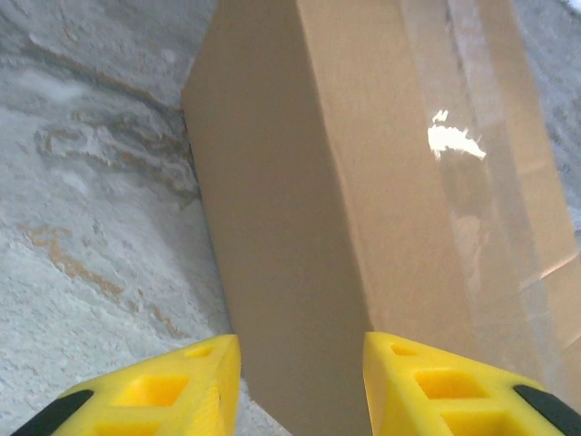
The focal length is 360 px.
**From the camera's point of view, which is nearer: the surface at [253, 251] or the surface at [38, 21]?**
The surface at [253, 251]

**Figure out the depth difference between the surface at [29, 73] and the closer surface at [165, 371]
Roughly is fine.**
~155 mm

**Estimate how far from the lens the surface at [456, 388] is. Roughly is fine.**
~69 mm

